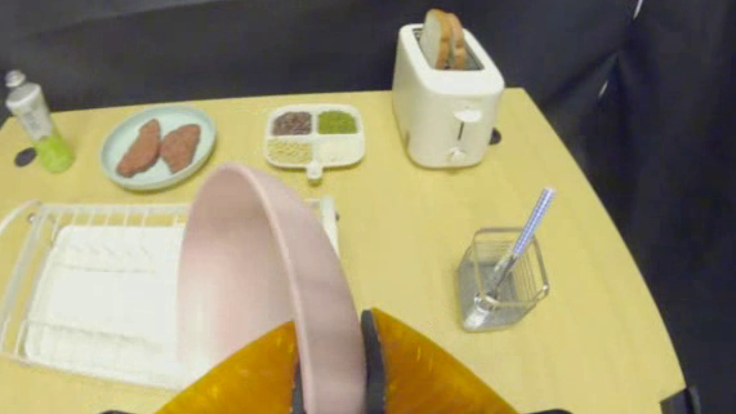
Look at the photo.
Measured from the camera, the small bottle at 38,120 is 19.1 in away.
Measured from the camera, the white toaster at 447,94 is 20.9 in away.
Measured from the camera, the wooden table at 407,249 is 21.6 in away.
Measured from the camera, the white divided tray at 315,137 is 26.6 in away.
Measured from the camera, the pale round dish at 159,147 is 25.0 in away.
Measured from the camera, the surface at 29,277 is 17.3 in away.
